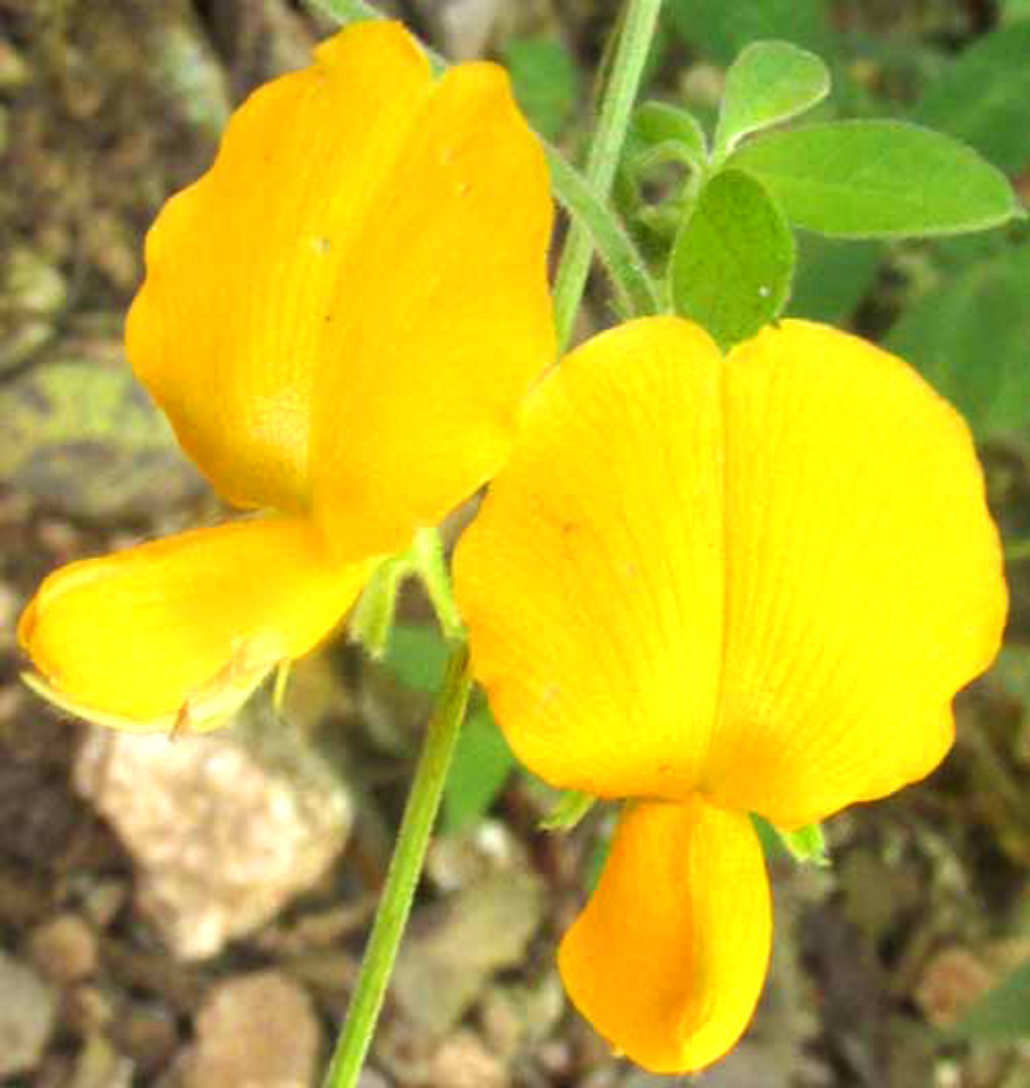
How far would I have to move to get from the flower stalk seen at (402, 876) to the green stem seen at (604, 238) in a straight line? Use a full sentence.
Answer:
The Euclidean distance from the flower stalk seen at (402, 876) to the green stem seen at (604, 238) measures 2.9 cm.
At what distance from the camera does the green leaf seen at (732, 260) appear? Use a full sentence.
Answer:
The depth of the green leaf seen at (732, 260) is 13.0 cm.
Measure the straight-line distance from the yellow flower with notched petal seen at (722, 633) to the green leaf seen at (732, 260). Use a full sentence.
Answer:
Taking depth into account, the yellow flower with notched petal seen at (722, 633) and the green leaf seen at (732, 260) are 1.6 cm apart.
